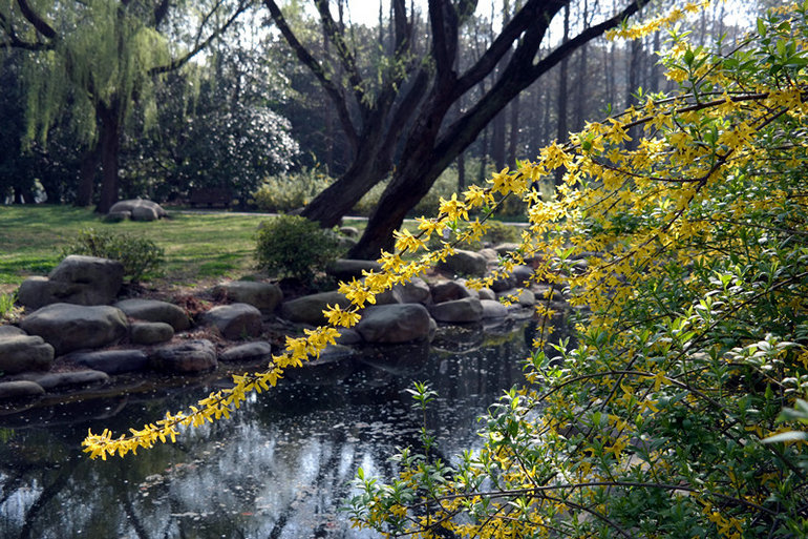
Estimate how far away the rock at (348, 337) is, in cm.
979.7
